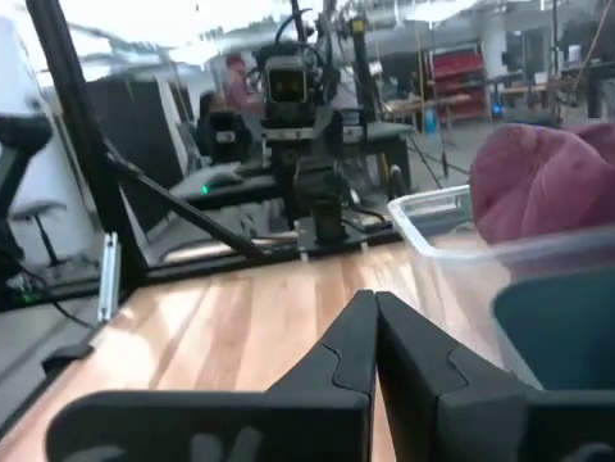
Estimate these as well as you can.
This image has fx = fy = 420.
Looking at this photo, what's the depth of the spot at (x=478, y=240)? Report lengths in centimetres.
41.9 cm

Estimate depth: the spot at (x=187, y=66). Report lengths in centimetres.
327.4 cm

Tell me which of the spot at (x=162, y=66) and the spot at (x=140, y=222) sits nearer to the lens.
The spot at (x=140, y=222)

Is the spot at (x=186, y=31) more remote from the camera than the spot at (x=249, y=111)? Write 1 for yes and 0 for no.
1

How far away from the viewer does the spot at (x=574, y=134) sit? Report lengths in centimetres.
33.3 cm

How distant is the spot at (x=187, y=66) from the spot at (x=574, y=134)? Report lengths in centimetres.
337.5 cm

